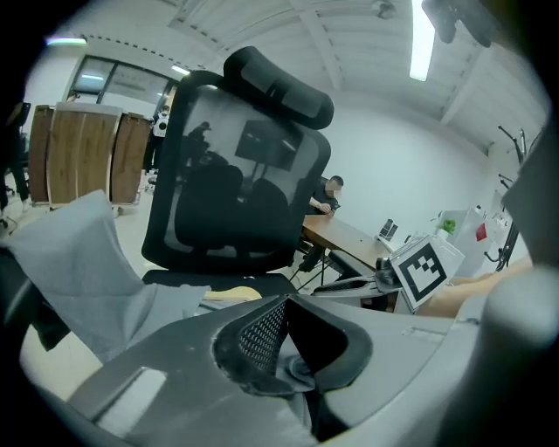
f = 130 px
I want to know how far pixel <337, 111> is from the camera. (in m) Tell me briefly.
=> Pixel <337, 111> lies at roughly 1.537 metres from the camera.
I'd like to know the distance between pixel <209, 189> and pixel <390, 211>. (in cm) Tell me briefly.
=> The straight-line distance between pixel <209, 189> and pixel <390, 211> is 186.8 centimetres.
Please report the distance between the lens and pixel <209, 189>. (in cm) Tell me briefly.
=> The camera is separated from pixel <209, 189> by 28.5 centimetres.
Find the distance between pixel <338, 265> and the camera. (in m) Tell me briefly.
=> Looking through the camera, pixel <338, 265> is about 0.339 metres away.
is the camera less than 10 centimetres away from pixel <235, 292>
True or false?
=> False
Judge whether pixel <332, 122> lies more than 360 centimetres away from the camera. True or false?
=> False
